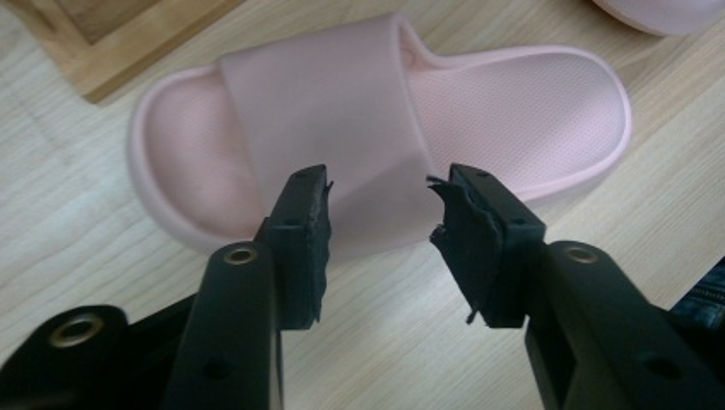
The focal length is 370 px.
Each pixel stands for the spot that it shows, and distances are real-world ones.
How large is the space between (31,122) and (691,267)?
1.261 feet

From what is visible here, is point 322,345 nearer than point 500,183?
No

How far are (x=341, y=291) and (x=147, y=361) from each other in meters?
0.14

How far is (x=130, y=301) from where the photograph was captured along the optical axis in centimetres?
19.2

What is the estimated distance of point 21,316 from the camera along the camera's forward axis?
0.613ft

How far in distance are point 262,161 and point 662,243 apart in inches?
9.28

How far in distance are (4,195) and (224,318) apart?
213 mm

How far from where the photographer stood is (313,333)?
198 millimetres

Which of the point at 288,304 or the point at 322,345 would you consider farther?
the point at 322,345

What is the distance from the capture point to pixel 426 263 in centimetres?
20.8

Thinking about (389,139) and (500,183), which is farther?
(389,139)

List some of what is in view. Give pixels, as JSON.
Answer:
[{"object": "strap", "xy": [330, 146]}]

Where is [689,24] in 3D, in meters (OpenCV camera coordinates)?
(0.183, -0.101, 0.206)

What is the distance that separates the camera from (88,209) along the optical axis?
0.20 metres

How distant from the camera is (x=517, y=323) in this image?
0.09 metres

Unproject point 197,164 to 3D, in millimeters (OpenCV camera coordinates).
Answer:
(-80, -20, 179)

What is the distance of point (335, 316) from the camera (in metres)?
0.20

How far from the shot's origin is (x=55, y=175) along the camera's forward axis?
0.642 ft
